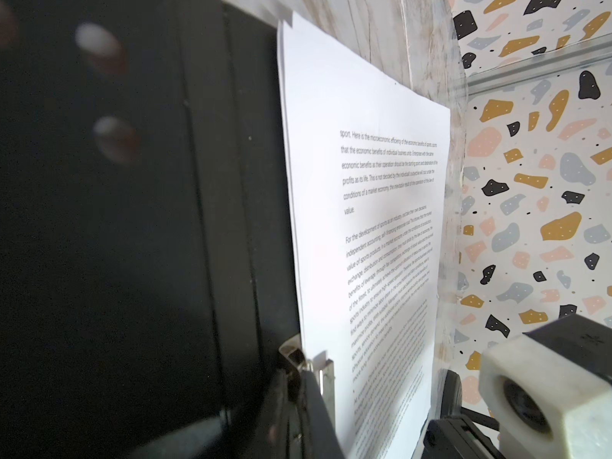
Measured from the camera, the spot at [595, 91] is 48 cm away.
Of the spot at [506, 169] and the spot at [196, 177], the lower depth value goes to the spot at [196, 177].
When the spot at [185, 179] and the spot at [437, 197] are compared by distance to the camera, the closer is the spot at [185, 179].
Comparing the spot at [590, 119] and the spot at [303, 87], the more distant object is the spot at [590, 119].
